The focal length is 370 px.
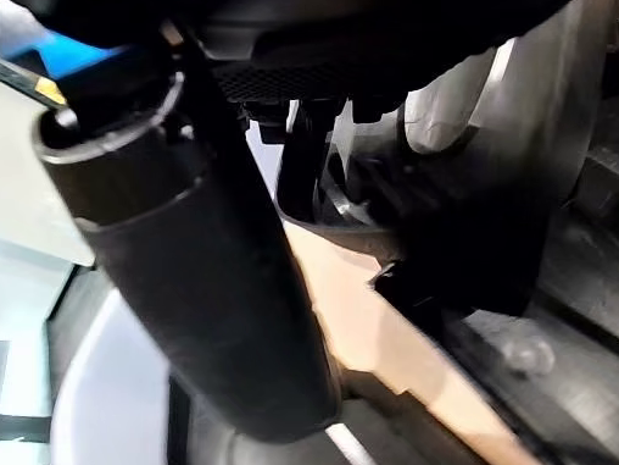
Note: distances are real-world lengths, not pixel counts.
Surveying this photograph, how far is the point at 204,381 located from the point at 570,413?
112mm

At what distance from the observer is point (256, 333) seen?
0.072m

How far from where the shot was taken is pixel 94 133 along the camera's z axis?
51 mm

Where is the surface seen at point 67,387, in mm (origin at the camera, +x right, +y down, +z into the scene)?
(-176, 112, 258)

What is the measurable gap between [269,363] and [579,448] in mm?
100

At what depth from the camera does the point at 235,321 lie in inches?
2.73

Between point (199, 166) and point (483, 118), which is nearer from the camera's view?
point (199, 166)

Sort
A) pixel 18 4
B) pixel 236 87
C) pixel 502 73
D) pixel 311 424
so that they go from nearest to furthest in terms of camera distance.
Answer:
pixel 18 4, pixel 236 87, pixel 311 424, pixel 502 73

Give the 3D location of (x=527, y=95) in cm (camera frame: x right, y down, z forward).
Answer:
(6.4, -4.1, 11.4)

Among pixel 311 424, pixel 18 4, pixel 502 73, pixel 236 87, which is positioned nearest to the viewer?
pixel 18 4

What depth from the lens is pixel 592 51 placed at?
0.352 feet

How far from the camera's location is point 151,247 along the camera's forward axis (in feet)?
0.189

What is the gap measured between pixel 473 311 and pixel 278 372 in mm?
96

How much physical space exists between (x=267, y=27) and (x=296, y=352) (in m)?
0.061

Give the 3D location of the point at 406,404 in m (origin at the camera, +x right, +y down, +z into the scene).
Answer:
(0.040, 0.071, 0.157)

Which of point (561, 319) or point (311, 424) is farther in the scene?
point (561, 319)

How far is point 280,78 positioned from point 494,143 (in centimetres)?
8.9

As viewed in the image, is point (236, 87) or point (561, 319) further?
point (561, 319)

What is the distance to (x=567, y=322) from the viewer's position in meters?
0.129

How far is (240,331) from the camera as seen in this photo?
71 mm

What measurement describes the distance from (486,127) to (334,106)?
5.1 centimetres

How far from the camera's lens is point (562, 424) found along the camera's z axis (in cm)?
11.8

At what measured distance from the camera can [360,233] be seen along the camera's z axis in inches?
5.87
